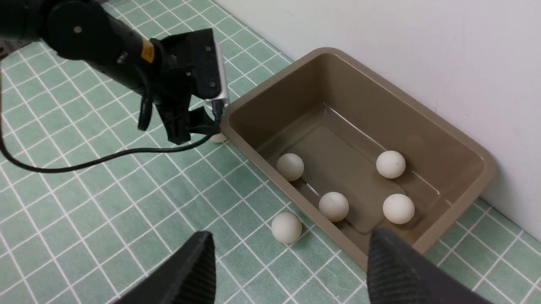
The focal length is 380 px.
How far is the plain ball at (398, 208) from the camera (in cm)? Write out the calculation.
Physical size ≈ 3.9 cm
Endpoints: (388, 219), (409, 198)
Size in pixels = √((409 - 388)² + (219 - 198)²) = 30 px
Distance from the camera = focal length × physical size / size in pixels = 380 × 3.9 / 30 = 49.4 cm
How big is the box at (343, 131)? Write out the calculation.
Physical size ≈ 30.0 cm
Endpoints: (281, 71), (445, 230)
Size in pixels = √((445 - 281)² + (230 - 71)²) = 228 px
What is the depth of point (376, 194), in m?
0.546
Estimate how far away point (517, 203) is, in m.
0.501
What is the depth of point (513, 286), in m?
0.478
